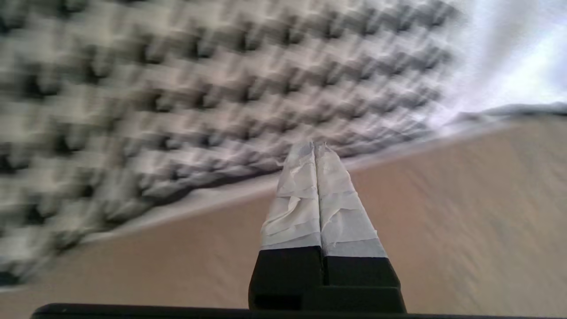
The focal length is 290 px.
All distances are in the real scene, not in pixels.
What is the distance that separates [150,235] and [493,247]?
54.0 cm

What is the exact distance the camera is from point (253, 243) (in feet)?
1.201

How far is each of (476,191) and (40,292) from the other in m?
0.614

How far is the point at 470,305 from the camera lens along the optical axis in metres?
0.467

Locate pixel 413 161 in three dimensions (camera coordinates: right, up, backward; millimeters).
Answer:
(202, 3, -452)

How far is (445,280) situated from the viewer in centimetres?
45.5

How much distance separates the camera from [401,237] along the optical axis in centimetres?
43.5

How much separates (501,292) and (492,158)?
0.229 metres

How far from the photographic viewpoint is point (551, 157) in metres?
0.547

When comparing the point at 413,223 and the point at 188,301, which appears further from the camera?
the point at 413,223

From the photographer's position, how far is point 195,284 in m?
0.341

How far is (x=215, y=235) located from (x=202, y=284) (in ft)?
0.192

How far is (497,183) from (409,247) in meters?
0.214

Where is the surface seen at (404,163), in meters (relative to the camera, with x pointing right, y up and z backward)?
(0.185, -0.001, -0.446)

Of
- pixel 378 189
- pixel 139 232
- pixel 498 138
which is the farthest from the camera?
pixel 498 138

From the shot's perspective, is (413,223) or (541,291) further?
(541,291)

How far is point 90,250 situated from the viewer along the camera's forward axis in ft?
1.021

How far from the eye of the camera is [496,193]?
499 mm

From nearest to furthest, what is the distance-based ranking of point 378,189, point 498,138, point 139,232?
1. point 139,232
2. point 378,189
3. point 498,138

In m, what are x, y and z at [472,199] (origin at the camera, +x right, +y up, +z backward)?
(0.316, -0.061, -0.483)

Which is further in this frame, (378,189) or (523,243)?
(523,243)

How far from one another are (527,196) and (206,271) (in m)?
0.569

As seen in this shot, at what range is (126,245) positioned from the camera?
0.322 metres
